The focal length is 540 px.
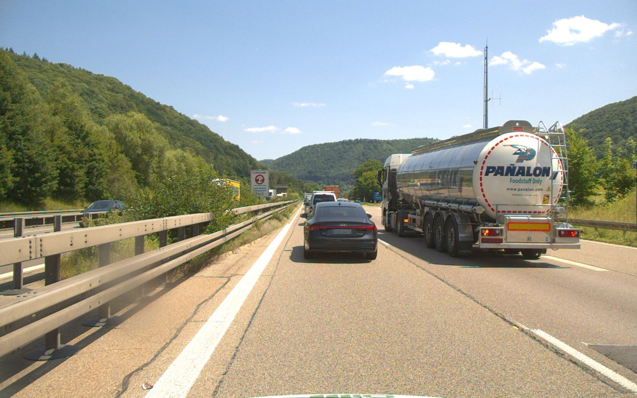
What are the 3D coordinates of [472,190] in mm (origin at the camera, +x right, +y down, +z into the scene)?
(3769, -135, 13578)

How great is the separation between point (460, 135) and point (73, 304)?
1468cm

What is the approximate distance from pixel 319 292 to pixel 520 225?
5.58m

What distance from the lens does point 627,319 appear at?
7039 mm

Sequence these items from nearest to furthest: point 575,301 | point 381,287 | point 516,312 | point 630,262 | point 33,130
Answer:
1. point 516,312
2. point 575,301
3. point 381,287
4. point 630,262
5. point 33,130

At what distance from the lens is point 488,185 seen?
495 inches

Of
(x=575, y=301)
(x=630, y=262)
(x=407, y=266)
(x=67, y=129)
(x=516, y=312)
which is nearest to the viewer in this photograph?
(x=516, y=312)

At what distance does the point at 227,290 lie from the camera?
8964 mm

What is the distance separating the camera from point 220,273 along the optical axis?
10.9 metres

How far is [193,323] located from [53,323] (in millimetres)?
2528

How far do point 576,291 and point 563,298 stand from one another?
0.75 m

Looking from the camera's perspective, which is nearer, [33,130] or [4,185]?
[4,185]

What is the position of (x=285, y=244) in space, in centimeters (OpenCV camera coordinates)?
(-129, 157, 1802)

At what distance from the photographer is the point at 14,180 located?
42954mm

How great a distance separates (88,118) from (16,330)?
7478cm

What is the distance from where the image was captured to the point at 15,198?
1767 inches

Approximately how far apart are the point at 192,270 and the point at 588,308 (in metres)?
6.99

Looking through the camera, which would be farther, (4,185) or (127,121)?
(127,121)

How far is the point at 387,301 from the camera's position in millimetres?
8090

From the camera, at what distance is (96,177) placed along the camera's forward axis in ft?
197

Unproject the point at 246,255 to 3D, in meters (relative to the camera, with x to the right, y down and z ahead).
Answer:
(-2.09, 1.54, 14.46)

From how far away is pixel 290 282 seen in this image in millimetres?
9950

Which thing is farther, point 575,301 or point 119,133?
point 119,133
